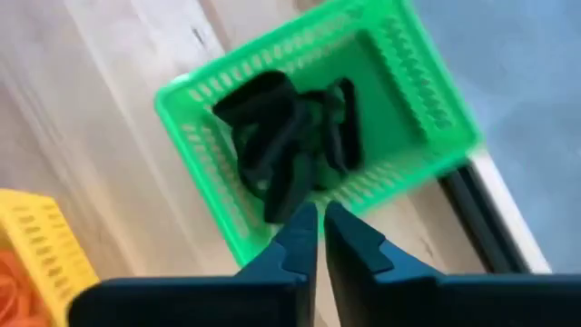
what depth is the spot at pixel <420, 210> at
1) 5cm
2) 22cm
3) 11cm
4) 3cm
2

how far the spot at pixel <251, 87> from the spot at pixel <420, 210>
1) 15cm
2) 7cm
1

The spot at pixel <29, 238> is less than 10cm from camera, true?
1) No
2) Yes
1

